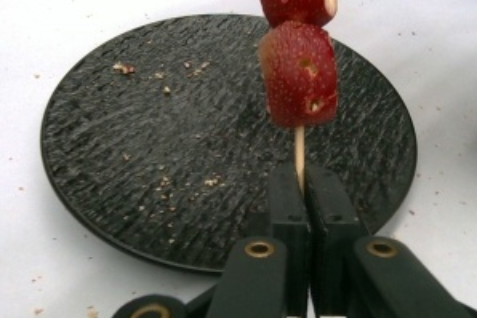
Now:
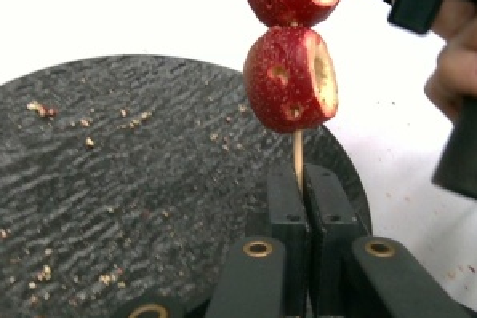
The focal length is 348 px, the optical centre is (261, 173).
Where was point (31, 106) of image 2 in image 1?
[116, 66]
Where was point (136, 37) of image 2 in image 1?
[177, 7]
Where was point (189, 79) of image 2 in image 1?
[234, 31]
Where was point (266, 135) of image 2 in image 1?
hidden
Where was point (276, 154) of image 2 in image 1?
hidden
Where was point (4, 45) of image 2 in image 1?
[73, 28]
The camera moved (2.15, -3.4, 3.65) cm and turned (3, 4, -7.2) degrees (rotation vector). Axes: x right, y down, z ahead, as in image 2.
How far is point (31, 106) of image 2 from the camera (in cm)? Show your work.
Same point in image 1: (116, 66)
Lens distortion: small
Corrected for the turn = (116, 66) rotated by (-3, -4, 7.2) degrees = (103, 64)
Shift in x = 103 - 31 = 72 px
Pixels from centre = 103 - 261 = -158 px
Depth = (focal length × move right - pixels from centre × move ahead) / shift = (348 × 2.15 - (-158) × 3.65) / 72 = (748.2 - (-576.7)) / 72 = 1324.9 / 72 = 18.4 cm
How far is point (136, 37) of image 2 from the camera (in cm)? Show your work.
Same point in image 1: (177, 7)
Lens distortion: small
Corrected for the turn = (177, 7) rotated by (-3, -4, 7.2) degrees = (174, 16)
Shift in x = 174 - 136 = 38 px
Pixels from centre = 174 - 261 = -87 px
Depth = (focal length × move right - pixels from centre × move ahead) / shift = (348 × 2.15 - (-87) × 3.65) / 38 = (748.2 - (-317.55)) / 38 = 1065.75 / 38 = 28.0 cm
